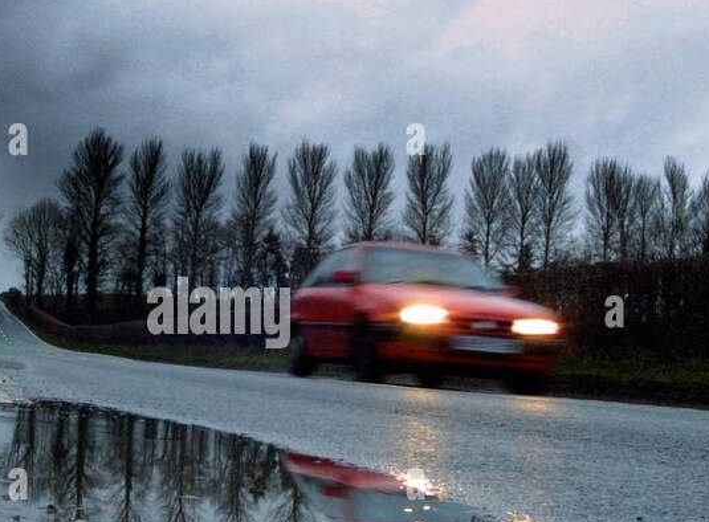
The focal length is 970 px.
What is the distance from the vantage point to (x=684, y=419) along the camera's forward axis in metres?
9.95

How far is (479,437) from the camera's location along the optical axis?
24.9 ft

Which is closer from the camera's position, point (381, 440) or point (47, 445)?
point (47, 445)

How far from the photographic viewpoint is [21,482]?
14.9ft

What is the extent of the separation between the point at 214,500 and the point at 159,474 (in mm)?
858

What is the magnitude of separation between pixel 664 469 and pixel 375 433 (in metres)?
2.41

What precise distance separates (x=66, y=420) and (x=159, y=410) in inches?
67.0

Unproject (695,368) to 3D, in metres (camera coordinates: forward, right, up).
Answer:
(17.51, 5.77, -1.92)

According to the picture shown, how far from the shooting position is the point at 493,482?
5377 millimetres

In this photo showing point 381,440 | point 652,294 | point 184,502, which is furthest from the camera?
point 652,294

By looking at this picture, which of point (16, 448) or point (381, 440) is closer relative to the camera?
point (16, 448)

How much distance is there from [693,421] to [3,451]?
6.64m

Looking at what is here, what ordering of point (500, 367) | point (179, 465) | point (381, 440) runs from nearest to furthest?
1. point (179, 465)
2. point (381, 440)
3. point (500, 367)

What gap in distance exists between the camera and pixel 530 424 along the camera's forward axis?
28.4ft

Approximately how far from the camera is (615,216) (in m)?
56.8

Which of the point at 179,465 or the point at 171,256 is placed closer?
the point at 179,465

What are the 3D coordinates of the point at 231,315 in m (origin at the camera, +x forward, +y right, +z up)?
(43.59, -5.64, -2.51)

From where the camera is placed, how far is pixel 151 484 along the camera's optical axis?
485 cm

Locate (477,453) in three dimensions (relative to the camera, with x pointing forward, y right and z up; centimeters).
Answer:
(662, 82, -132)

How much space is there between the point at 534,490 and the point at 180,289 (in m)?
55.1

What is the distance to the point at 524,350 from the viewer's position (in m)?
9.55

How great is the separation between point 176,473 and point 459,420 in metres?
4.20

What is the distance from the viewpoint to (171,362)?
31654 millimetres
